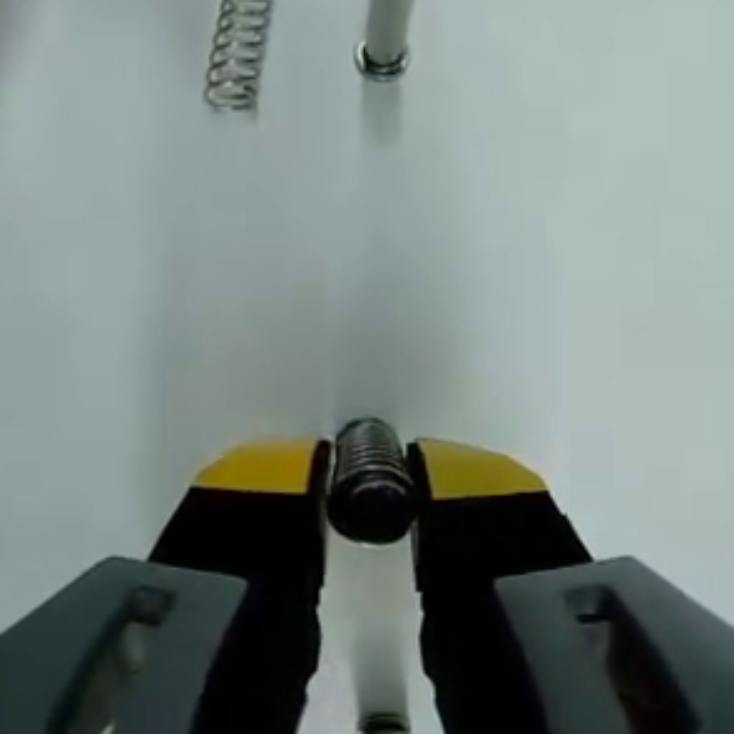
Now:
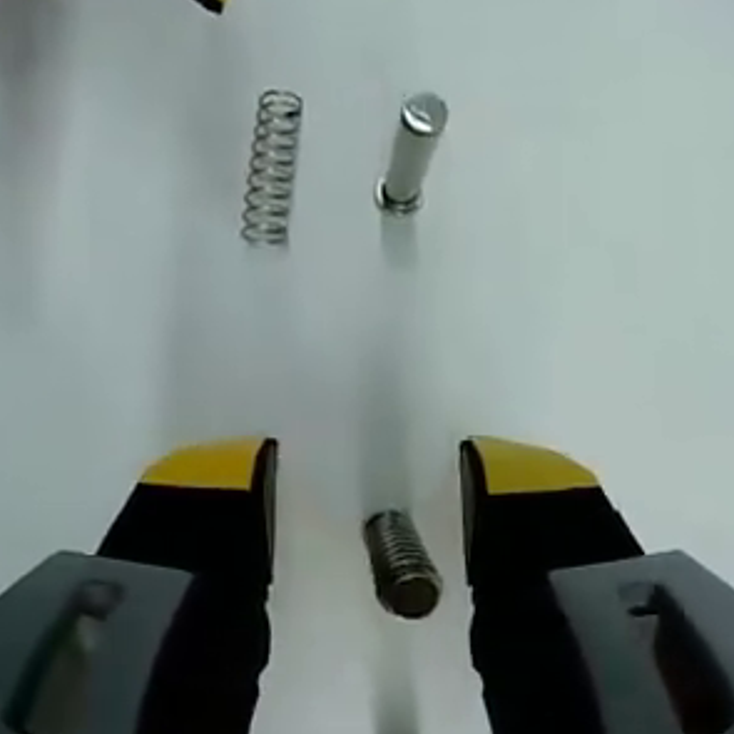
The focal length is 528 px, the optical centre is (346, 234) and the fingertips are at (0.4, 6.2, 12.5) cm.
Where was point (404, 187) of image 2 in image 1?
[387, 44]
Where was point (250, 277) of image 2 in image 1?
[215, 144]
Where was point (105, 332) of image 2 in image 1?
[57, 216]
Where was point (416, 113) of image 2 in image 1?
out of view
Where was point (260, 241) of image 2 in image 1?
[226, 106]
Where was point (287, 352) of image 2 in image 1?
[254, 230]
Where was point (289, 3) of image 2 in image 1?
out of view
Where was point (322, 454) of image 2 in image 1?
[293, 357]
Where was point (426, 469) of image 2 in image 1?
[414, 379]
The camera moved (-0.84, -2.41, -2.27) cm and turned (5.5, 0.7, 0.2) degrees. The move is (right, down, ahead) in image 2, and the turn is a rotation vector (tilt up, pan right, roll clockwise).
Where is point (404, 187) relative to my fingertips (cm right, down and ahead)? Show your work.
Match in image 1: (387, 44)
Lens distortion: too large to triangulate
Depth: about 16.9 cm
Right of the camera = (x - centre x) * depth / focal length = (404 - 346) * 16.9 / 528 = 1.9 cm
Down from the camera = (y - centre y) * depth / focal length = (187 - 234) * 16.9 / 528 = -1.5 cm
Offset = (right, down, depth) - fingertips = (1.9, -1.5, 16.9) - (0.4, 6.2, 12.5) = (1.5, -7.7, 4.4) cm
Would the fingertips close on that exact spot? no
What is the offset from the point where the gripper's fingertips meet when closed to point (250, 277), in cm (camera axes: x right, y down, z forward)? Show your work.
Match in image 1: (215, 144)
Lens distortion: small
Corrected for the turn = (215, 144) rotated by (-5.5, -0.7, -0.2) degrees = (209, 196)
Parallax in y = 196 - 277 = -81 px
Pixels from centre = 196 - 234 = -38 px
Depth = (focal length * move down - pixels from centre * move ahead) / parallax = (528 * (-2.41) - (-38) * (-2.27)) / (-81) = (-1272.48 - 86.26) / (-81) = -1358.74 / (-81) = 16.8 cm
Right of the camera = (x - centre x) * depth / focal length = (250 - 346) * 16.8 / 528 = -3.1 cm
Down from the camera = (y - centre y) * depth / focal length = (277 - 234) * 16.8 / 528 = 1.4 cm
Offset = (right, down, depth) - fingertips = (-3.1, 1.4, 16.8) - (0.4, 6.2, 12.5) = (-3.5, -4.8, 4.3) cm
Would the fingertips close on that exact spot? no
